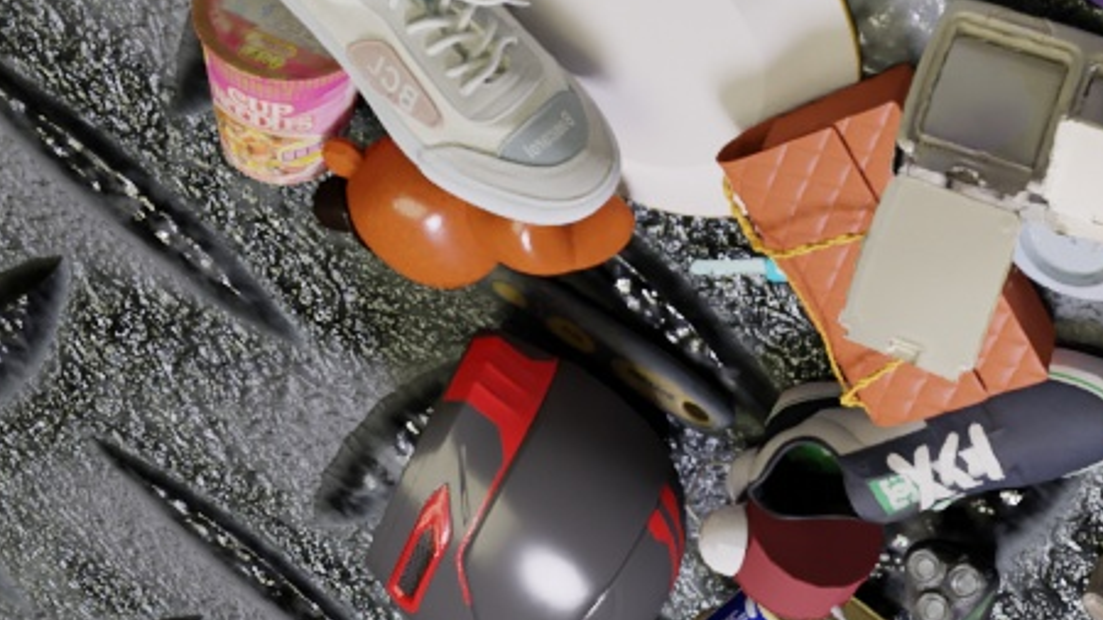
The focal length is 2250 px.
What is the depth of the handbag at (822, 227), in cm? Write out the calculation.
Opposite edges: (801, 104), (973, 405)
Actual size ≈ 17.6 cm
Size in pixels = √((973 - 801)² + (405 - 104)²) = 347 px
Distance from the camera = focal length × actual size / size in pixels = 2250 × 17.6 / 347 = 114.1 cm
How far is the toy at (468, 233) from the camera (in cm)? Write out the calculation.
Opposite edges: (316, 186), (614, 257)
Actual size ≈ 16.5 cm
Size in pixels = √((614 - 316)² + (257 - 186)²) = 306 px
Distance from the camera = focal length × actual size / size in pixels = 2250 × 16.5 / 306 = 121.3 cm
